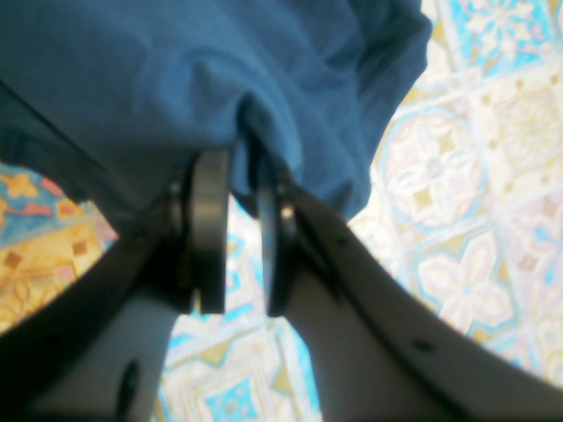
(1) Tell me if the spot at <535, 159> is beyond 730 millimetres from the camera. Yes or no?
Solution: no
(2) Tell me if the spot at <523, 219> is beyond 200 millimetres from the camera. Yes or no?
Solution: yes
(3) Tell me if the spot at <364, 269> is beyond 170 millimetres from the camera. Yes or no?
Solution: no
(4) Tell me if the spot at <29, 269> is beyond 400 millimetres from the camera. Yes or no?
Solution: no
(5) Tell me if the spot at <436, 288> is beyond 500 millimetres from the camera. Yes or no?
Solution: no
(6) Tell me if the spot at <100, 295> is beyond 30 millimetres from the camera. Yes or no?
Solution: yes
